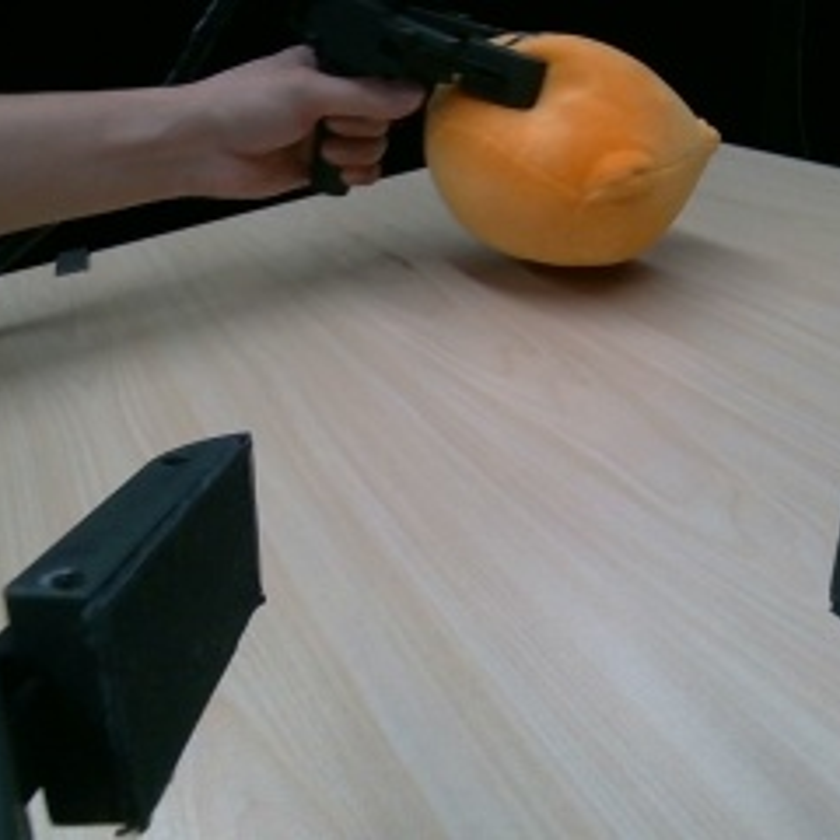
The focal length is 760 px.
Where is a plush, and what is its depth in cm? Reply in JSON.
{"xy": [568, 173], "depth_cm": 35.6}
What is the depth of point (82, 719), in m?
0.07
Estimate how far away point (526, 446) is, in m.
0.30
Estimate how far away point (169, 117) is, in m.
0.38
